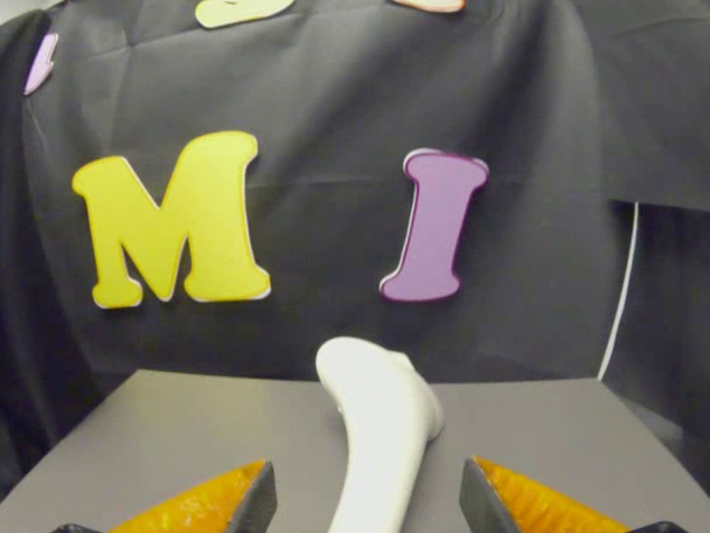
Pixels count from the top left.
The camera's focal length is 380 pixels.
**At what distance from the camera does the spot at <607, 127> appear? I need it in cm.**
I'd estimate 47.5 centimeters.

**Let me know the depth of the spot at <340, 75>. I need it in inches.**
That's 21.9 inches.

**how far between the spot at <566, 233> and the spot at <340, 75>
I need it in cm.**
~49.7 centimeters

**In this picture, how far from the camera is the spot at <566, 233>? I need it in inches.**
Its depth is about 23.3 inches.

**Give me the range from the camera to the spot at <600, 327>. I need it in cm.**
Maybe 59.0 centimeters.

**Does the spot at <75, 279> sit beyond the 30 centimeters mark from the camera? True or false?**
True

